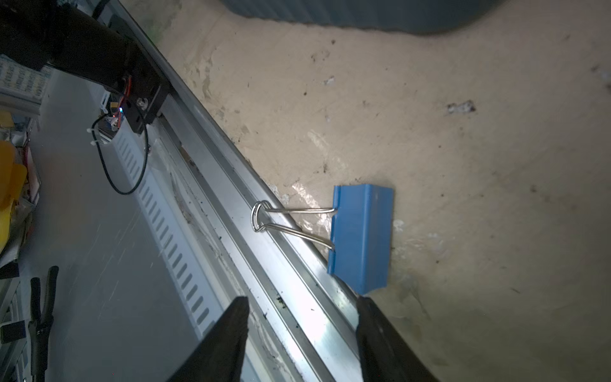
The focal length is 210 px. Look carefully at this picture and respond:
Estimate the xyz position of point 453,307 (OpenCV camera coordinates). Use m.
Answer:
(0.076, 0.055, 0.107)

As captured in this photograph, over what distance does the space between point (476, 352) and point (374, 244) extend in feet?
0.212

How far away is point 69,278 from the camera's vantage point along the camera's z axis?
0.312 metres

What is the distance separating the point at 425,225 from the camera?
11.5 centimetres

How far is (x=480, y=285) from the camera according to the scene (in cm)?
10.3

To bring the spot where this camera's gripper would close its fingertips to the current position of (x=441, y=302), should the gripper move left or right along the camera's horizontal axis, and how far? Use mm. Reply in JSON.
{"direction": "right", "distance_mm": 71}

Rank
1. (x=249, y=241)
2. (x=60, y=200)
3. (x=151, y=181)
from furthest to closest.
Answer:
(x=60, y=200) > (x=151, y=181) > (x=249, y=241)

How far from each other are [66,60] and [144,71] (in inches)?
2.64

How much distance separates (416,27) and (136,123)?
0.954 feet

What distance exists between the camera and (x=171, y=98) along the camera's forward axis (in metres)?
0.241

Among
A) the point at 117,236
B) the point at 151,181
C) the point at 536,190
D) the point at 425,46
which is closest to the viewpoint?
the point at 536,190

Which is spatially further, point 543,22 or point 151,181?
point 151,181

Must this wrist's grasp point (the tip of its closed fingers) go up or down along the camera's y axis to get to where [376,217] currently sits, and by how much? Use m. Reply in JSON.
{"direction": "up", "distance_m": 0.037}

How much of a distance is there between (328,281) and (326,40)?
0.155 meters

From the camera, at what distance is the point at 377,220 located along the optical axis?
0.114 m

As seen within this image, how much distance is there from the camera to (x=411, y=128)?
0.122m

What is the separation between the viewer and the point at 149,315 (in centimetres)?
21.4

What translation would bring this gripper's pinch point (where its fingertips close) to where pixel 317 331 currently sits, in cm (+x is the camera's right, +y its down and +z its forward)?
(0.9, 3.4, 4.1)

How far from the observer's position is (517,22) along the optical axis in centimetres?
10.3

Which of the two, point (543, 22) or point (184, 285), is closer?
point (543, 22)

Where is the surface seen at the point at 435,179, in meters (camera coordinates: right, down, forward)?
(0.071, -0.005, 0.114)

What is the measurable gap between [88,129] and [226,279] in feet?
1.085

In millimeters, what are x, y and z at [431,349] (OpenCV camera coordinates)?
(67, 76, 110)

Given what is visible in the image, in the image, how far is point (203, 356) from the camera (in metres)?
0.063

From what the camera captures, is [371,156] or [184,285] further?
[184,285]

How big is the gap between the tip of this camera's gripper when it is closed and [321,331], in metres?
0.054

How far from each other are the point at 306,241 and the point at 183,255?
12.7 cm
